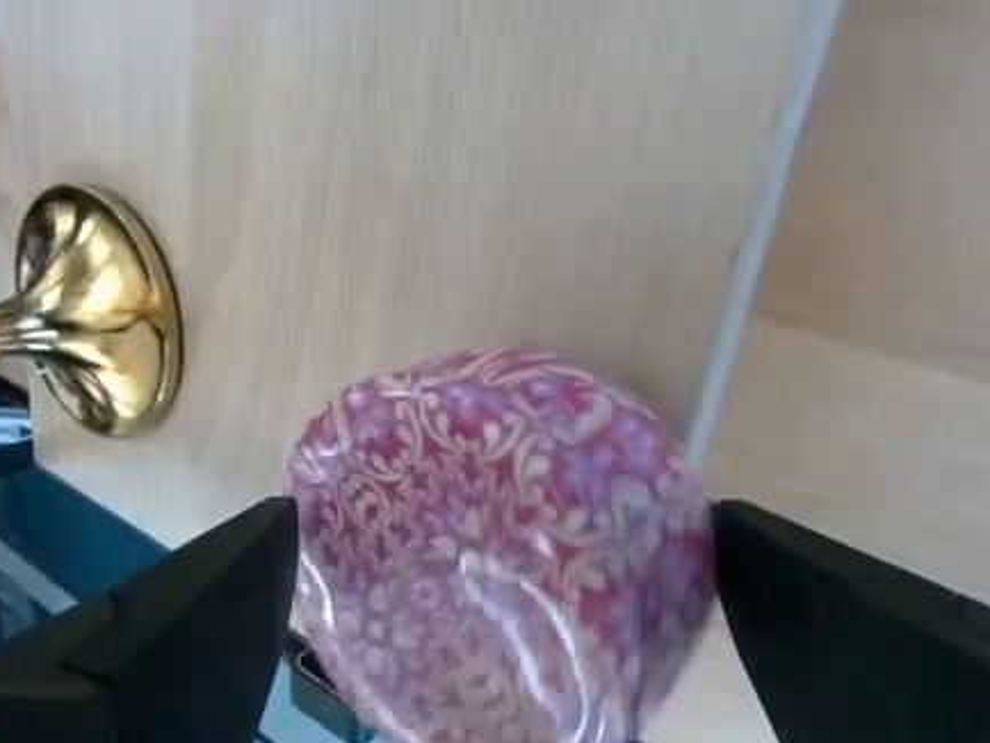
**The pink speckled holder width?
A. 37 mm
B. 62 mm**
B

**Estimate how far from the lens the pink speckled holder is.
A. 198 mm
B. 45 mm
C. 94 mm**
C

